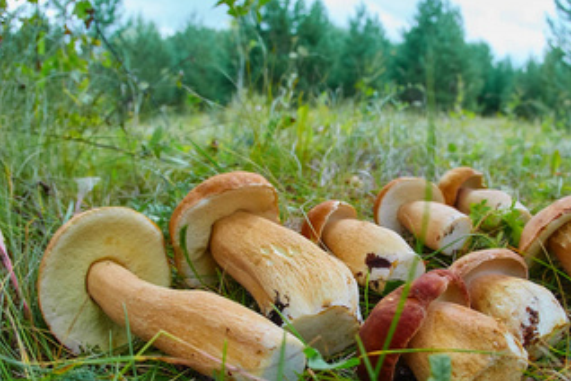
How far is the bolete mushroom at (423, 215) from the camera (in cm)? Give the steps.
Edges: (380, 191), (471, 235)
Physical size ≈ 7.2 cm
Size in pixels = sqrt((471 - 380)^2 + (235 - 191)^2) = 101 px
Focal length ≈ 550 px
Depth = focal length * physical size / size in pixels = 550 * 7.2 / 101 = 39.2 cm
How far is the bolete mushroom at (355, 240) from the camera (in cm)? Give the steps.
Edges: (317, 205), (407, 281)
Physical size ≈ 7.3 cm
Size in pixels = sqrt((407 - 317)^2 + (281 - 205)^2) = 118 px
Depth = focal length * physical size / size in pixels = 550 * 7.3 / 118 = 34.0 cm
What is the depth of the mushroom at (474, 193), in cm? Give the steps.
Edges: (443, 174), (523, 224)
Physical size ≈ 7.3 cm
Size in pixels = sqrt((523 - 443)^2 + (224 - 174)^2) = 94 px
Depth = focal length * physical size / size in pixels = 550 * 7.3 / 94 = 42.7 cm
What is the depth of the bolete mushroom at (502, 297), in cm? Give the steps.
Edges: (467, 253), (549, 348)
Physical size ≈ 6.7 cm
Size in pixels = sqrt((549 - 467)^2 + (348 - 253)^2) = 125 px
Depth = focal length * physical size / size in pixels = 550 * 6.7 / 125 = 29.5 cm
